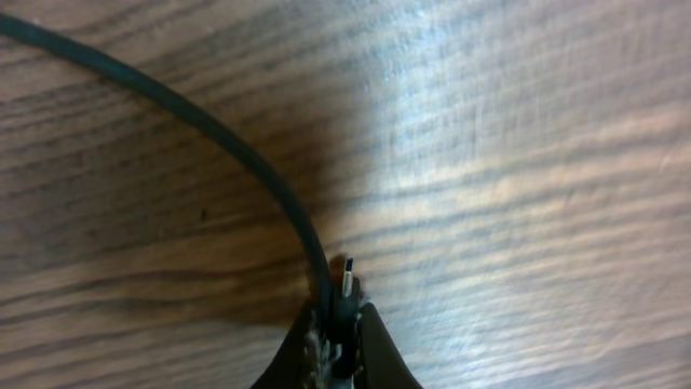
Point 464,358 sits 10.5 cm from the camera.
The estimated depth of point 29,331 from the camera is 9.1 cm.
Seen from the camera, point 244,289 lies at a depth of 9.4 cm.
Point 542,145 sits 9.2 cm from the camera.
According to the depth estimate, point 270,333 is 9.8 cm from the camera.
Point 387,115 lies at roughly 8.7 cm from the camera.
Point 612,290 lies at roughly 10.5 cm from the camera.
